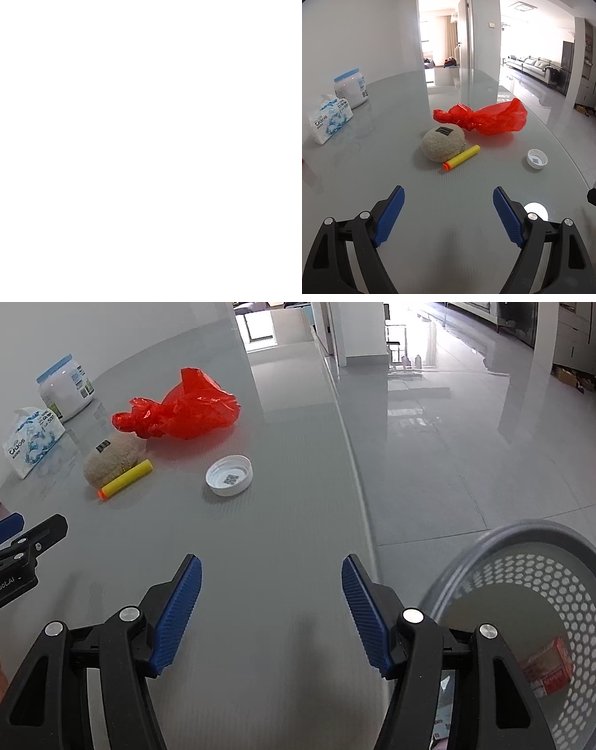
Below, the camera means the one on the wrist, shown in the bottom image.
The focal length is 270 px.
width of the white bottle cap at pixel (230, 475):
41 mm
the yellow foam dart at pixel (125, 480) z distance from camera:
272 mm
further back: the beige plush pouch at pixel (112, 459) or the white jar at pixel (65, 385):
the white jar
